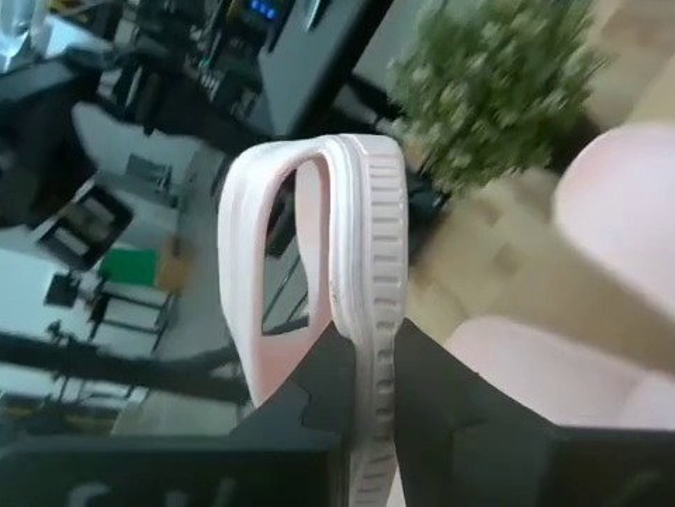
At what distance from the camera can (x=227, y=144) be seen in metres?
0.574

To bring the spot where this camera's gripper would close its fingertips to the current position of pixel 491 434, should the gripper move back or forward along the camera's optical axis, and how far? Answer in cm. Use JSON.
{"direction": "back", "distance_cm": 5.2}

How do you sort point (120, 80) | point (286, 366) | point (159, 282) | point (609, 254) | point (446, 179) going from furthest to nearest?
1. point (159, 282)
2. point (120, 80)
3. point (446, 179)
4. point (609, 254)
5. point (286, 366)

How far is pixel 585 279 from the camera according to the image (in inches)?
10.90

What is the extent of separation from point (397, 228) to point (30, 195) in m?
0.225

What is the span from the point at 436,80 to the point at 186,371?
1.767ft

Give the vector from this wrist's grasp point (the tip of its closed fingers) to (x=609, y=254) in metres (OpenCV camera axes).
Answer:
(0.133, -0.019, 0.129)

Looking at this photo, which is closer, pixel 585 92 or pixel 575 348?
pixel 575 348

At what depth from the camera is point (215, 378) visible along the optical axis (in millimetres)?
705

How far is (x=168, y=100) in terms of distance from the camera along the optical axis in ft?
1.711

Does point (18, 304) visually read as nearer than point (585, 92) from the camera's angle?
No

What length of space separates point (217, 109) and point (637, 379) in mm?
514

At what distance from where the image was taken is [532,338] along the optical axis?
259mm

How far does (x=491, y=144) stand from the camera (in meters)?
0.373

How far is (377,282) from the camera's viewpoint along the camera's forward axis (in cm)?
10.4

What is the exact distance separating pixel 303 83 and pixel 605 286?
75.1cm

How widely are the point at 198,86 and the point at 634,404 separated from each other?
52.8 cm

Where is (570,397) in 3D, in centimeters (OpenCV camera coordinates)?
(11.5, 7.1, 22.6)

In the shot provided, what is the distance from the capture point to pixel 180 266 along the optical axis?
610.5cm

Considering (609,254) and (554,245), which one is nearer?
(609,254)

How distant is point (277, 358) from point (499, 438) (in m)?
0.113

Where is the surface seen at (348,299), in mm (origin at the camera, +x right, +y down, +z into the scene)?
(2, 10, 102)

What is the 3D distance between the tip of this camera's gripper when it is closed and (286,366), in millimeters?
58

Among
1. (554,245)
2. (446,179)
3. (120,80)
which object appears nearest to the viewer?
(554,245)

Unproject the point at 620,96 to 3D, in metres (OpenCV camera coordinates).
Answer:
(0.282, -0.156, 0.459)

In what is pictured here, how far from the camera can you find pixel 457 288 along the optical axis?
571 millimetres

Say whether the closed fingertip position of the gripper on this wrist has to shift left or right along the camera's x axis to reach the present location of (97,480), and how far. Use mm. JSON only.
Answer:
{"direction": "left", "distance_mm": 26}
